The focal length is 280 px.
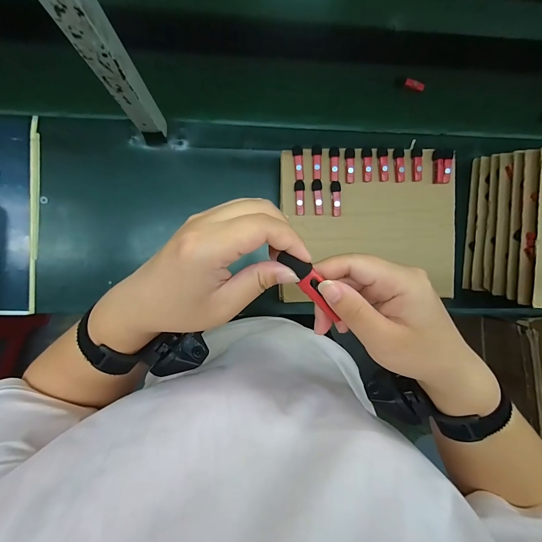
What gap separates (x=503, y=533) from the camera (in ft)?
0.707

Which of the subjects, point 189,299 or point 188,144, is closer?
point 189,299

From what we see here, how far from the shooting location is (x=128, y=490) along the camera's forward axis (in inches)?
6.13

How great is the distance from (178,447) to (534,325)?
4.473 feet

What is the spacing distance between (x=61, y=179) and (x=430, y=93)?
0.822m

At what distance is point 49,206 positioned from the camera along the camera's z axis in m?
0.577

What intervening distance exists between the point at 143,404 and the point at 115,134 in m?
0.556

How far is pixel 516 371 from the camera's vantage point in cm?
76.0

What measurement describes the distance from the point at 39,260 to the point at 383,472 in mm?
697

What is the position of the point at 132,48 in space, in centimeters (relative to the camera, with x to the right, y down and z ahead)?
(-35.5, -57.1, 72.4)

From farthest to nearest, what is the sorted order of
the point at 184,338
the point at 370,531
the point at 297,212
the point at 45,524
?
1. the point at 297,212
2. the point at 184,338
3. the point at 370,531
4. the point at 45,524

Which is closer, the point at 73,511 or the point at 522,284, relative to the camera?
the point at 73,511

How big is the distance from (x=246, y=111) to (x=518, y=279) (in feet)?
2.071

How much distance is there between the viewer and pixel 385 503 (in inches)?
7.12

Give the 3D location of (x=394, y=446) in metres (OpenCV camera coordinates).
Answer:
(0.096, 0.136, 0.220)

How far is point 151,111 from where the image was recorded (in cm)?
49.7

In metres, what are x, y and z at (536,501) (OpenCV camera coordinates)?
(0.213, 0.185, 0.227)

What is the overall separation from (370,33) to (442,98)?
0.238 m

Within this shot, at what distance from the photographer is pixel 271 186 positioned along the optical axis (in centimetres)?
63.6

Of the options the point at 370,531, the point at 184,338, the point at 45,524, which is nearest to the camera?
the point at 45,524

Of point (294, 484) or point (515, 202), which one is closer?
point (294, 484)

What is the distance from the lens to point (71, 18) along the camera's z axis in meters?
0.309

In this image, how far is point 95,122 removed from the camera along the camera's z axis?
1.838ft
